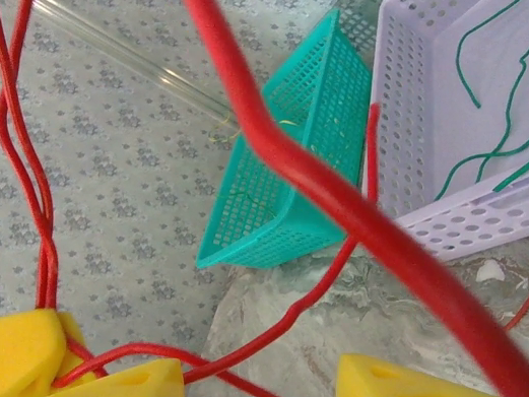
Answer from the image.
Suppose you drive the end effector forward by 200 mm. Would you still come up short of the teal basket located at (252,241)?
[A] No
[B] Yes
[B]
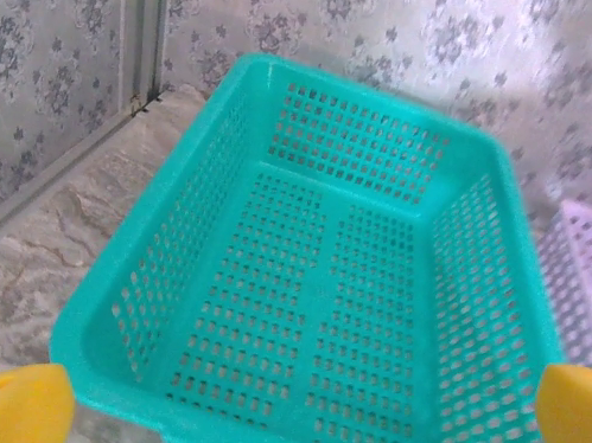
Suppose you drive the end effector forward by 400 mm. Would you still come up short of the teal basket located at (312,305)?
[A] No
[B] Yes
[A]
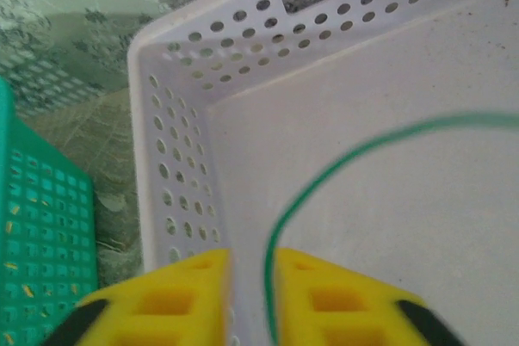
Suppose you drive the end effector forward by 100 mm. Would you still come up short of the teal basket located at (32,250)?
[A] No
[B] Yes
[A]
